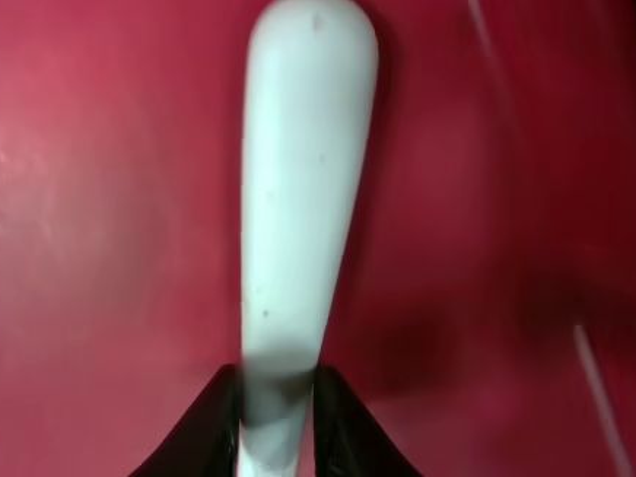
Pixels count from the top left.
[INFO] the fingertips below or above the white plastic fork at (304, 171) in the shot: Below.
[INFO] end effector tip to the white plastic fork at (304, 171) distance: 1.8 inches.
